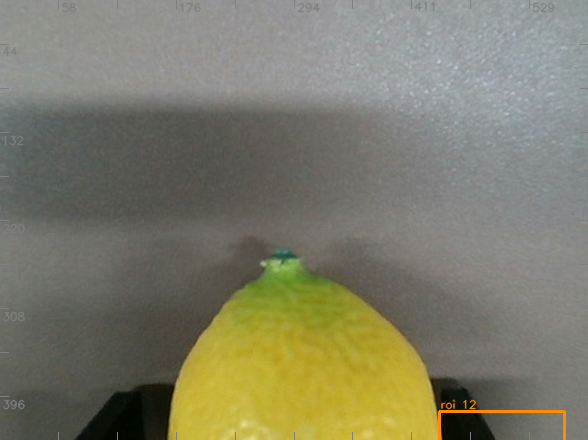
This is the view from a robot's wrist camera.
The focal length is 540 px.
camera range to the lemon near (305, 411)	10 centimetres
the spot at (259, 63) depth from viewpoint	13 centimetres
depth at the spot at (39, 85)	14 centimetres
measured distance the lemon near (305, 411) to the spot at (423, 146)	7 centimetres
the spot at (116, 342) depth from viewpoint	15 centimetres
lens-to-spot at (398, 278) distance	14 centimetres
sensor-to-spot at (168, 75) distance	14 centimetres
